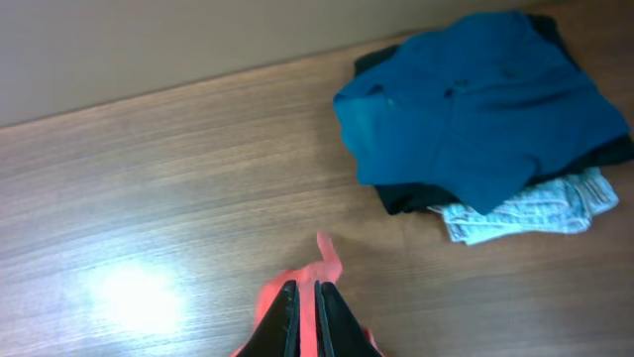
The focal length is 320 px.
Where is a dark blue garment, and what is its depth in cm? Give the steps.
Location: (472, 115)
Endpoints: (357, 176), (565, 59)
Size in the image = sqrt((565 - 357)^2 + (176 - 59)^2) = 239 px
Physical size: about 27.6 cm
Depth = focal length * physical size / size in the image = 320 * 27.6 / 239 = 37.0 cm
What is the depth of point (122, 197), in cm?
48.5
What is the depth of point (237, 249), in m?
0.437
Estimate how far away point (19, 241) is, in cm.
48.0
